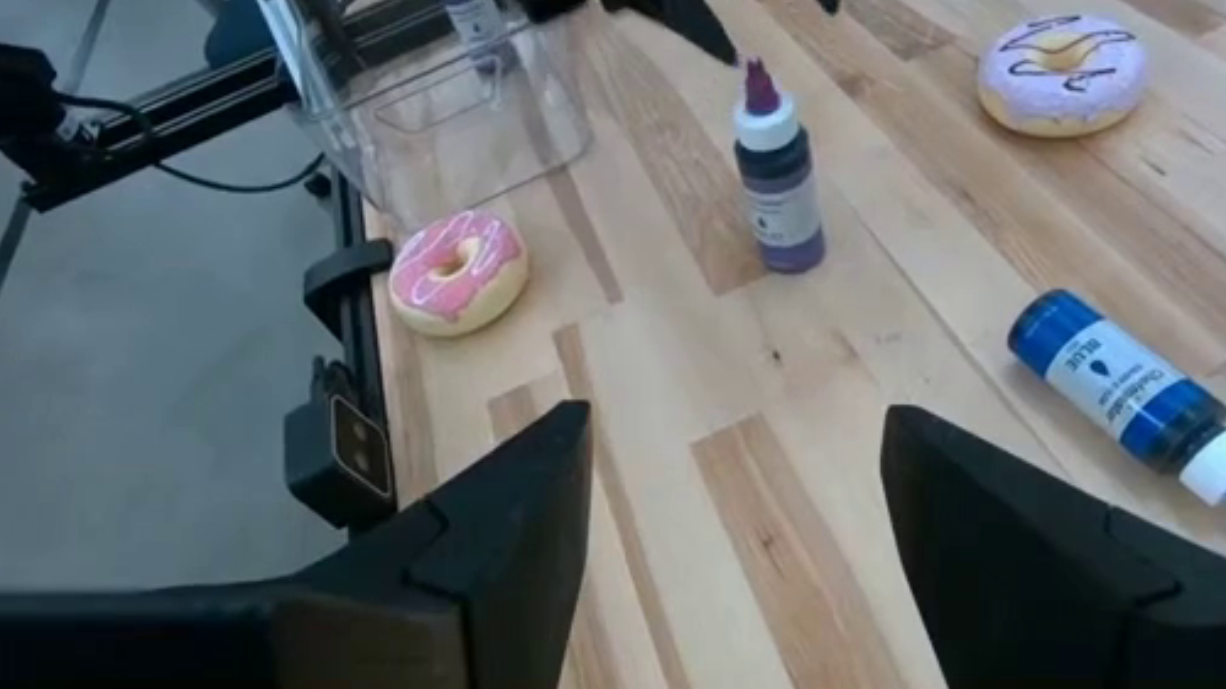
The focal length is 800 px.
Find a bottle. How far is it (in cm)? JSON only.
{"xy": [1158, 410], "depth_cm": 28.7}
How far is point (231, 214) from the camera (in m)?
2.326
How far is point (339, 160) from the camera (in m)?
0.464
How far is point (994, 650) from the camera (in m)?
0.078
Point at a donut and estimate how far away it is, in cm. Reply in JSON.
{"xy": [1065, 62], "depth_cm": 42.2}
